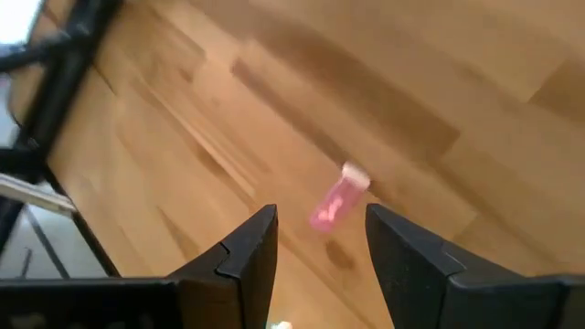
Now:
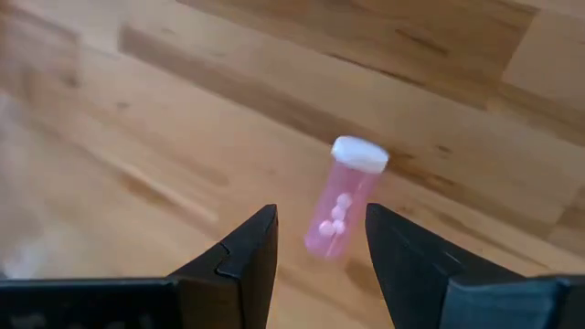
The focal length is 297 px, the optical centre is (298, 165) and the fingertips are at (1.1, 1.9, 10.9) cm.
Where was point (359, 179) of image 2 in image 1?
[350, 191]
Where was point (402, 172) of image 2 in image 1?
[376, 194]
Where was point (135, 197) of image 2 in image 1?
[202, 165]
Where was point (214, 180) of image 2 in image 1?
[260, 168]
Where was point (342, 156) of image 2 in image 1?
[345, 175]
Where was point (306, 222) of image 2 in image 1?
[312, 208]
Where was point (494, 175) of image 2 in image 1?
[424, 210]
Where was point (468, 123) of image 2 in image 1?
[417, 177]
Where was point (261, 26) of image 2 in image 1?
[318, 87]
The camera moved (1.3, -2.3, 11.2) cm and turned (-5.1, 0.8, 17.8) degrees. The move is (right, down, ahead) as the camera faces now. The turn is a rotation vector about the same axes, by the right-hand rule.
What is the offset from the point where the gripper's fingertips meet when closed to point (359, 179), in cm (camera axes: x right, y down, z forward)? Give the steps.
Same point in image 1: (350, 191)
Lens distortion: small
Corrected for the turn = (350, 191) rotated by (5.1, -0.8, -17.8) degrees = (347, 148)
Parallax in y = 148 − 179 = -31 px
Pixels from centre = 148 − 165 = -17 px
Depth = (focal length × move down − pixels from centre × move ahead) ÷ parallax = (297 × (-2.3) − (-17) × 11.2) ÷ (-31) = (-683.1 − (-190.4)) ÷ (-31) = -492.7 ÷ (-31) = 15.9 cm
Right of the camera = (x − centre x) × depth ÷ focal length = (359 − 298) × 15.9 ÷ 297 = 3.3 cm
Down from the camera = (y − centre y) × depth ÷ focal length = (179 − 165) × 15.9 ÷ 297 = 0.7 cm
From the fingertips = (right, down, depth) − fingertips = (3.3, 0.7, 15.9) − (1.1, 1.9, 10.9) = (2.2, -1.2, 5.0) cm
Between the fingers? no
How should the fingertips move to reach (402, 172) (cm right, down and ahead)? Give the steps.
Same point in image 1: (376, 194)
Lens distortion: small
Corrected for the turn = (376, 194) rotated by (5.1, -0.8, -17.8) degrees = (373, 143)
Parallax in x = 373 − 402 = -29 px
Pixels from centre = 373 − 298 = 75 px
Depth = (focal length × move right − pixels from centre × move ahead) ÷ parallax = (297 × 1.3 − 75 × 11.2) ÷ (-29) = (386.1 − 840) ÷ (-29) = -453.9 ÷ (-29) = 15.7 cm
Right of the camera = (x − centre x) × depth ÷ focal length = (402 − 298) × 15.7 ÷ 297 = 5.5 cm
Down from the camera = (y − centre y) × depth ÷ focal length = (172 − 165) × 15.7 ÷ 297 = 0.4 cm
From the fingertips = (right, down, depth) − fingertips = (5.5, 0.4, 15.7) − (1.1, 1.9, 10.9) = (4.4, -1.5, 4.8) cm
Between the fingers? no
